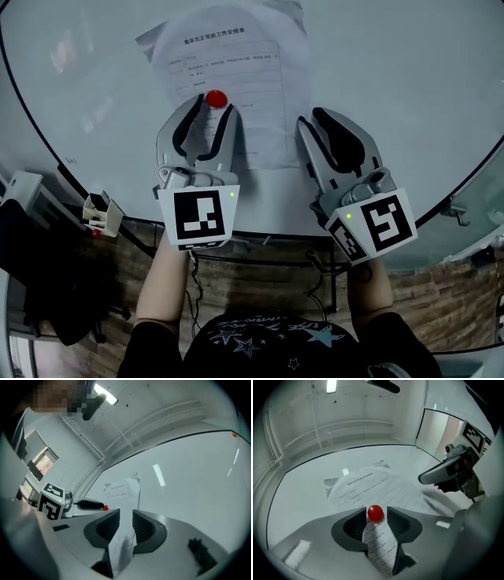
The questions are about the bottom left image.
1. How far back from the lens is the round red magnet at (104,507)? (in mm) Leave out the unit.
204
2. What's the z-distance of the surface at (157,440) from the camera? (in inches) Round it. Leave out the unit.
48
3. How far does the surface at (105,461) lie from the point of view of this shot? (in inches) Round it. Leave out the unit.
97
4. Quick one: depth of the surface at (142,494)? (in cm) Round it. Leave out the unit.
16
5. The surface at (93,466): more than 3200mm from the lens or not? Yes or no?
No.
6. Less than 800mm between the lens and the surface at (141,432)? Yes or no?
No.
